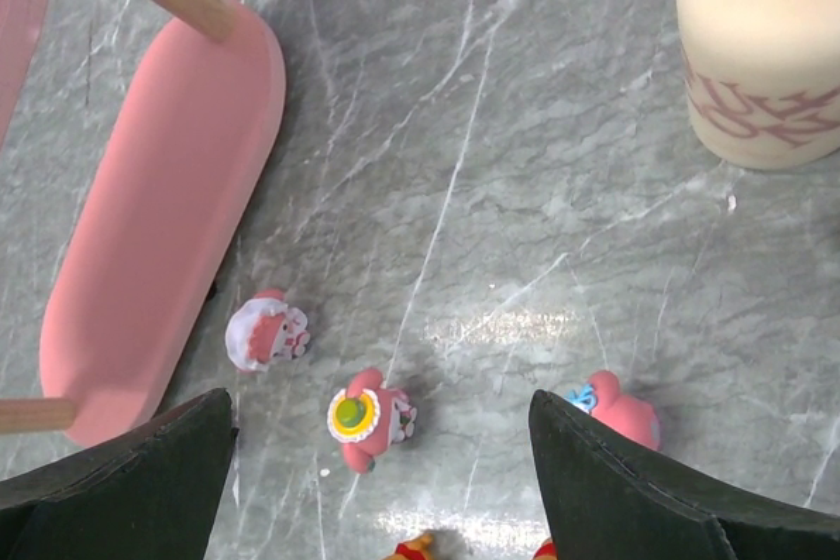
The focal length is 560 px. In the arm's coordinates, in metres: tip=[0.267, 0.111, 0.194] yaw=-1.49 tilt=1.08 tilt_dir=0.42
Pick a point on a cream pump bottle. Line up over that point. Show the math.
Cream pump bottle: at (771, 78)
Where the gripper would land: (568, 400)
Gap right in the image ~ 0.097 m
Gap up in the image ~ 0.109 m
Image right, in the arm's axes = (cos(yaw), sin(yaw)) = (cos(-1.49), sin(-1.49)) = (0.081, -0.997)
Image up, in the arm's axes = (-sin(yaw), cos(yaw)) = (0.997, 0.081)
Move = gap right * image right + gap up * image up = 0.097 * (0.081, -0.997) + 0.109 * (0.997, 0.081) = (0.117, -0.088) m
Target = tip + move = (0.267, 0.111) + (0.117, -0.088) = (0.384, 0.023) m
Length of the move = sqrt(0.117**2 + (-0.088)**2) = 0.146 m
Lined up before moving (within 0.02 m)? 0.146 >= 0.02, so no
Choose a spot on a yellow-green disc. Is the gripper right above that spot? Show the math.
Yellow-green disc: at (365, 418)
Where the gripper would land: (568, 400)
Gap right in the image ~ -0.096 m
Gap up in the image ~ -0.010 m
Image right, in the arm's axes = (cos(yaw), sin(yaw)) = (cos(-1.49), sin(-1.49)) = (0.081, -0.997)
Image up, in the arm's axes = (-sin(yaw), cos(yaw)) = (0.997, 0.081)
Move = gap right * image right + gap up * image up = -0.096 * (0.081, -0.997) + (-0.010) * (0.997, 0.081) = (-0.018, 0.095) m
Target = tip + move = (0.267, 0.111) + (-0.018, 0.095) = (0.249, 0.206) m
Length of the move = sqrt((-0.018)**2 + 0.095**2) = 0.097 m
Lined up (within 0.02 m)? 0.097 >= 0.02, so no
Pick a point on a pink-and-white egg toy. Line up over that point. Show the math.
Pink-and-white egg toy: at (265, 333)
Where the gripper would land: (568, 400)
Gap right in the image ~ -0.178 m
Gap up in the image ~ 0.042 m
Image right, in the arm's axes = (cos(yaw), sin(yaw)) = (cos(-1.49), sin(-1.49)) = (0.081, -0.997)
Image up, in the arm's axes = (-sin(yaw), cos(yaw)) = (0.997, 0.081)
Move = gap right * image right + gap up * image up = -0.178 * (0.081, -0.997) + 0.042 * (0.997, 0.081) = (0.027, 0.181) m
Target = tip + move = (0.267, 0.111) + (0.027, 0.181) = (0.294, 0.292) m
Length of the move = sqrt(0.027**2 + 0.181**2) = 0.183 m
Lined up before moving (within 0.02 m)? 0.183 >= 0.02, so no
